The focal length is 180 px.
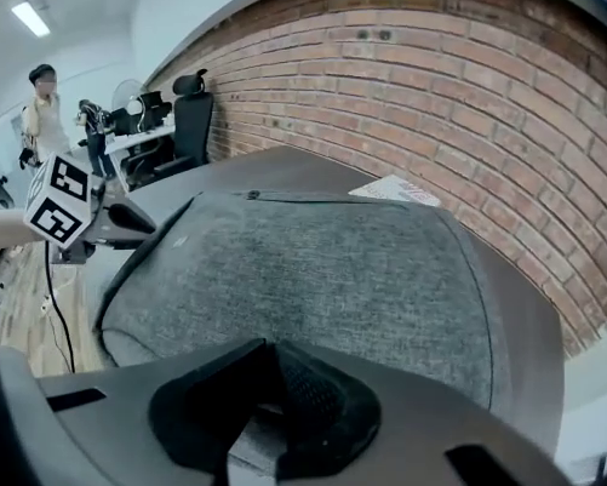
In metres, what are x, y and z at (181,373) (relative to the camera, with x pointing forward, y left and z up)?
(0.053, 0.046, -0.052)

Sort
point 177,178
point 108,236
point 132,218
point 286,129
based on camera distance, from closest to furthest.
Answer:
point 108,236 → point 132,218 → point 177,178 → point 286,129

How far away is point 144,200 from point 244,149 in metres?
0.802

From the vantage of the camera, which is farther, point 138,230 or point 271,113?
point 271,113

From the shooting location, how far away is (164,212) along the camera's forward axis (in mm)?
354

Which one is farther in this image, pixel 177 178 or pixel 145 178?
pixel 145 178

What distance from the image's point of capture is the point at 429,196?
0.479 meters

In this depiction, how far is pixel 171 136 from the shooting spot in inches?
54.24

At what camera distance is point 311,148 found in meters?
0.722

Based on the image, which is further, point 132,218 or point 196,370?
point 132,218

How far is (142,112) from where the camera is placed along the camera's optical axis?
1090mm

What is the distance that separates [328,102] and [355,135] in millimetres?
155

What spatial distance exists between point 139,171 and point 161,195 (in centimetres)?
133.9

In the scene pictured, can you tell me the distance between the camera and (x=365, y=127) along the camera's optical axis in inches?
21.34

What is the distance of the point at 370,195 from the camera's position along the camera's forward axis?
0.422m

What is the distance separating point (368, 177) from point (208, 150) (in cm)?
142.9

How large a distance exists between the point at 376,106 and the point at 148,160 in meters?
1.653

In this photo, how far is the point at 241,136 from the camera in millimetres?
989

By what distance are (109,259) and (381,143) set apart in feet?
2.507

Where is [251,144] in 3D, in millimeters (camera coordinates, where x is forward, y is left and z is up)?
(966, 285, 574)

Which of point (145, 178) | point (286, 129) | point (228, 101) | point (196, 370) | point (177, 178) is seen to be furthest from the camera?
point (145, 178)

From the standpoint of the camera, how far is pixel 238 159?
61.9 cm

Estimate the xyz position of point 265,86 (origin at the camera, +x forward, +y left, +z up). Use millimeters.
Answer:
(697, 145, 727)
